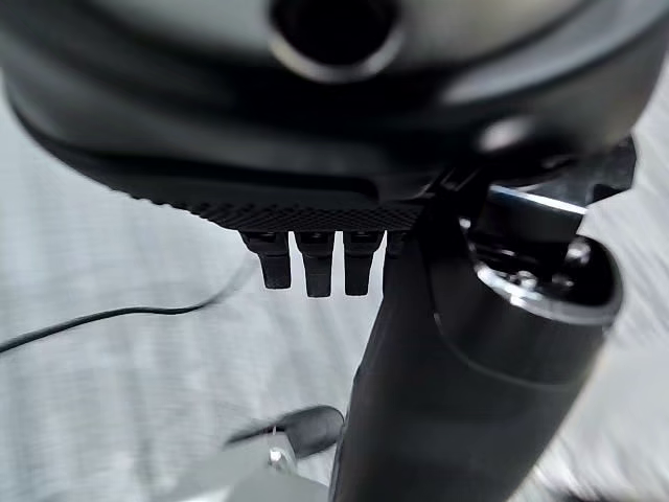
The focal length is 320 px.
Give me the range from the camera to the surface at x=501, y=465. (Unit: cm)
8.1 cm
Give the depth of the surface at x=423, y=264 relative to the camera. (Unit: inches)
2.6 in
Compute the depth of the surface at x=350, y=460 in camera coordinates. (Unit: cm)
10.6 cm
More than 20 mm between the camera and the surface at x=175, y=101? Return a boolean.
True
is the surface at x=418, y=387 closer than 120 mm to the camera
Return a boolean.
True
